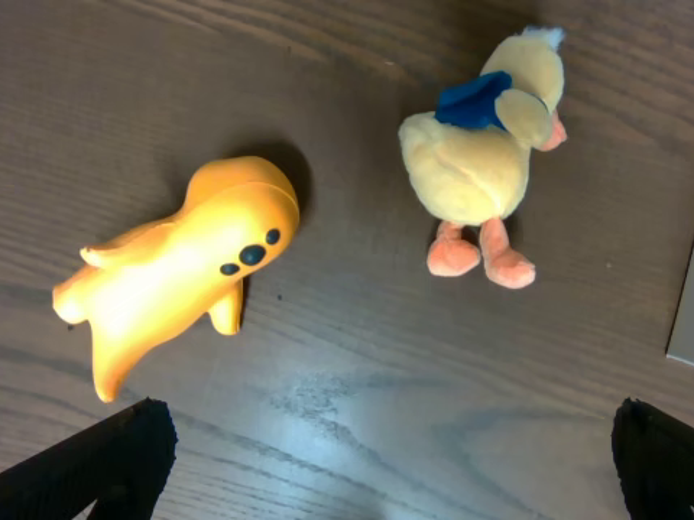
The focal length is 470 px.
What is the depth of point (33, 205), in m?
0.300
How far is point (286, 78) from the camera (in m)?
0.301
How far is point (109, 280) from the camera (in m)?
0.236
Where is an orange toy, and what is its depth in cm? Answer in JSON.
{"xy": [161, 276], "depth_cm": 23.9}
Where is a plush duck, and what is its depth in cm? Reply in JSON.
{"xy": [469, 142], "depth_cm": 24.2}
